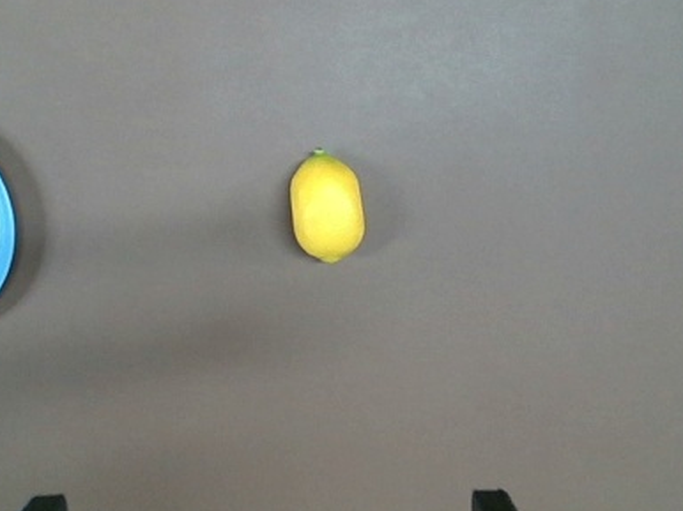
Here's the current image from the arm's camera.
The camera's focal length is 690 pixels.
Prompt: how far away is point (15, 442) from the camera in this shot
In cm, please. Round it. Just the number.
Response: 63

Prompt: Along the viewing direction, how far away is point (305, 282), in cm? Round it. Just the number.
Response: 61

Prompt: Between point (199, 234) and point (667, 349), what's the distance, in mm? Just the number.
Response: 433

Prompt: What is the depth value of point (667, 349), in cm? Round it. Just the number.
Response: 63

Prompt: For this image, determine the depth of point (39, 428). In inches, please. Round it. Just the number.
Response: 25

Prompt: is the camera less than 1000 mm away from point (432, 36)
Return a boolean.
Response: True

